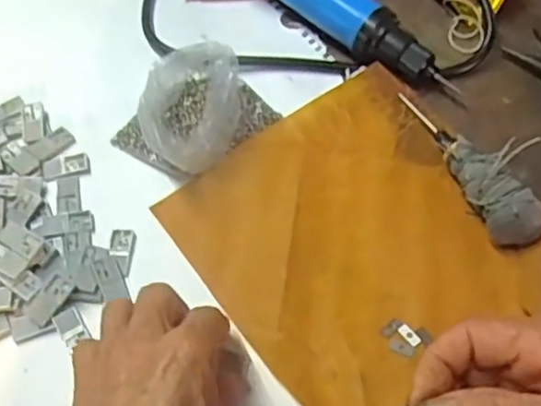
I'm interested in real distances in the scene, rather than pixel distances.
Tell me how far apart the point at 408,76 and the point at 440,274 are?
135 millimetres

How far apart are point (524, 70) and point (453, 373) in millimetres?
243

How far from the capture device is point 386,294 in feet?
1.13

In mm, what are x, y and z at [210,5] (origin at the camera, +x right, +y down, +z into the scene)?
(-44, -144, 471)

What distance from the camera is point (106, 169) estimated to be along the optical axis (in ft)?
1.29

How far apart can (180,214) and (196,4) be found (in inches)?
7.07

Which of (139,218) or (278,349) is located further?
(139,218)

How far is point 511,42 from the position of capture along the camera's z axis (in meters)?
0.44

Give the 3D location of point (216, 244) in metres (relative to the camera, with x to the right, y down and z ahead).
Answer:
(-0.031, 0.023, 0.362)

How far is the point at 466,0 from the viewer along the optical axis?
441 mm

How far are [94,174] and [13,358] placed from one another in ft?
0.39

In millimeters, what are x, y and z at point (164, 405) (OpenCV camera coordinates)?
(-38, 73, 232)

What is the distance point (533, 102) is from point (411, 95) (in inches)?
2.98

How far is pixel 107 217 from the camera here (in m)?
0.37

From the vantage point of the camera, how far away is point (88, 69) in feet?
1.45

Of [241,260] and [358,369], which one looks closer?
[358,369]

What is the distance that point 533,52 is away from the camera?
0.44 m

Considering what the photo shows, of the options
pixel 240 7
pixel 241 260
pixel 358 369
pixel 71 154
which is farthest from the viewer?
pixel 240 7

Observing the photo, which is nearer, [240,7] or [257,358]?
[257,358]

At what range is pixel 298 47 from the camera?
449mm

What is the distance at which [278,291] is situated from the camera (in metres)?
0.34

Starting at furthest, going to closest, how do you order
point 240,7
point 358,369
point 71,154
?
point 240,7
point 71,154
point 358,369

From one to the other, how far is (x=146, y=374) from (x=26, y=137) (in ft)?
0.73
